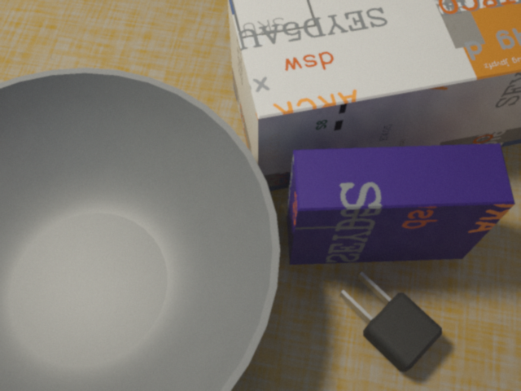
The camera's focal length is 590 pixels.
The depth at the box located at 394,202 is 22.8 cm.
The real-world distance between the box located at 394,202 and pixel 343,144 is approximately 5.5 cm.
The plug located at 396,327 and pixel 473,142 differ in depth, and the closer of them is the plug located at 396,327.
Between the plug located at 396,327 and pixel 507,103, the distance is 11.6 cm.
Looking through the camera, pixel 242,171 is about 25.6 cm away.
In the real scene, pixel 242,171 and pixel 358,47 are separated by 7.3 cm, point to point.
